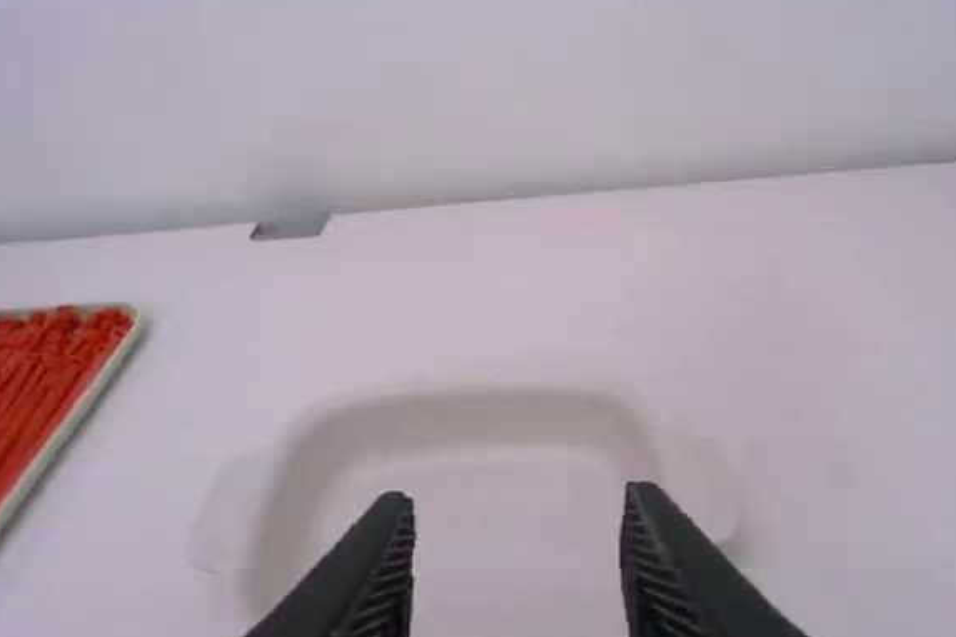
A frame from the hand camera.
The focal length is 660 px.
Fingertips to the shallow white dish at (466, 451), what's the distance, in cm? -> about 27.0cm
